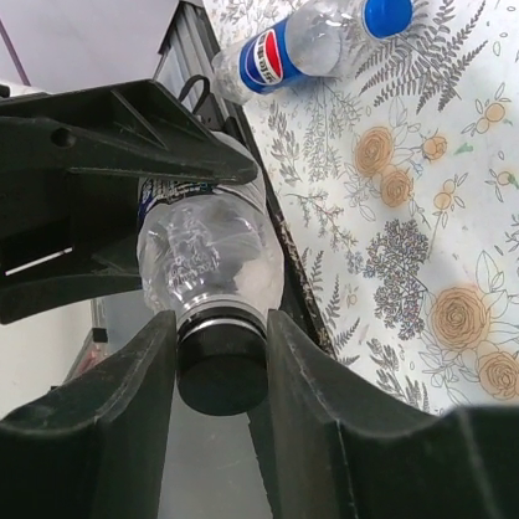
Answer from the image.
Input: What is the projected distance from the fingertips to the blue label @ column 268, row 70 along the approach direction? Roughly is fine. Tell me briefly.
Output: Something like 0.32 meters.
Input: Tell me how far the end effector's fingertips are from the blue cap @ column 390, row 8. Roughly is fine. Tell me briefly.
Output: Estimated at 0.28 meters.
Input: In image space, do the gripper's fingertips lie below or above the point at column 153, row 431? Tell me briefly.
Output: The gripper's fingertips appear above the point at column 153, row 431 in the picture.
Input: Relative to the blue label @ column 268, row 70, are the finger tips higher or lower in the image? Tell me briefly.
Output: In the image, the finger tips appear lower than the blue label @ column 268, row 70.
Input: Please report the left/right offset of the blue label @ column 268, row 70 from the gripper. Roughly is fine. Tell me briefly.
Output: 0.04 meters to the right or so.
